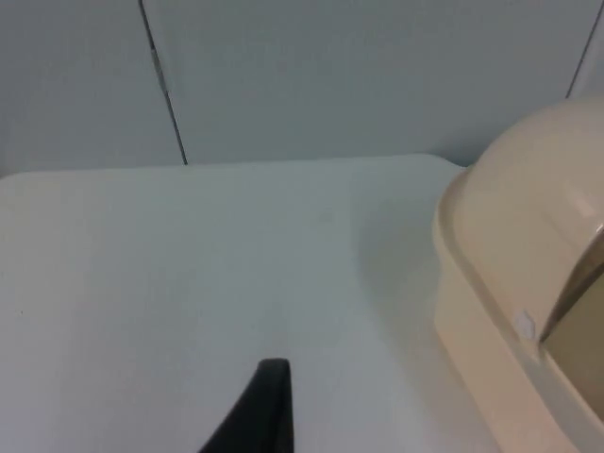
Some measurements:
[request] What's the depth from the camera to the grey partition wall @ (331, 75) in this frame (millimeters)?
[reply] 560 millimeters, roughly.
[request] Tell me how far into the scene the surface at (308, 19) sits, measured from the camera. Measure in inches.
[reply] It's roughly 20.1 inches from the lens.
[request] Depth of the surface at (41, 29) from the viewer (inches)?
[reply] Close to 19.9 inches.
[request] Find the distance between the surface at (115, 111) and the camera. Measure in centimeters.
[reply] Looks like 58.3 centimeters.
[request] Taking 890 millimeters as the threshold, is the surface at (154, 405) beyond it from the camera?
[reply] nope
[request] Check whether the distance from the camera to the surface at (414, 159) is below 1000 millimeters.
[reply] yep
